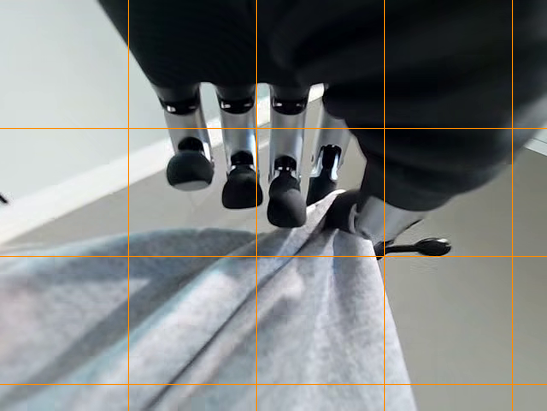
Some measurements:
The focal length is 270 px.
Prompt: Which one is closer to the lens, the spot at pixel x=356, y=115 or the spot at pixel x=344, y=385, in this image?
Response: the spot at pixel x=356, y=115

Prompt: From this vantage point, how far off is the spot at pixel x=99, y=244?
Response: approximately 103 mm

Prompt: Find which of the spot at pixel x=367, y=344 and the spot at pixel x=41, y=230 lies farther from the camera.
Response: the spot at pixel x=41, y=230

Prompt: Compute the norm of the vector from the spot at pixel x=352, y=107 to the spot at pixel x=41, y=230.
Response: approximately 728 mm

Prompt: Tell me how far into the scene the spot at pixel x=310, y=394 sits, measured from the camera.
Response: approximately 78 mm

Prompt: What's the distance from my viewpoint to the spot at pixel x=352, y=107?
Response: approximately 58 mm

